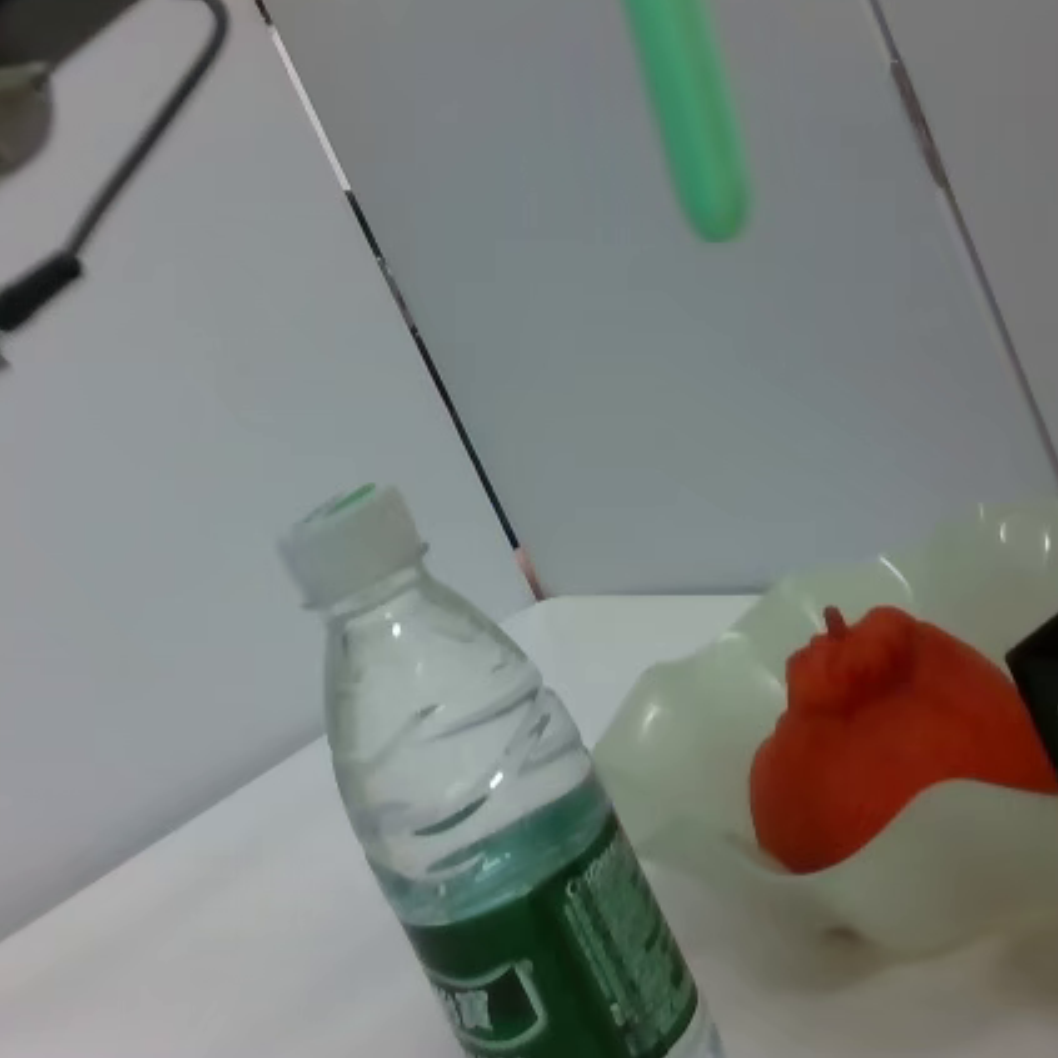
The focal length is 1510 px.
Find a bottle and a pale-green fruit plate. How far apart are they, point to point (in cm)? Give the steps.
Bottle: pixel (496, 859), depth ≈ 35.1 cm
Pale-green fruit plate: pixel (696, 734), depth ≈ 52.2 cm
Gap across the image ≈ 6.7 cm
Depth gap = 52.2 − 35.1 = 17.1 cm
Straight-line distance = √(gap across the image² + depth gap²) = √(6.7² + 17.1²) = 18.4 cm
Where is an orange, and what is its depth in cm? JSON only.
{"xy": [871, 734], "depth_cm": 42.9}
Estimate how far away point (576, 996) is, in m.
0.355
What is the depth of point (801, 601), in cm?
55.4
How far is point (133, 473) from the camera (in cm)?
83.2
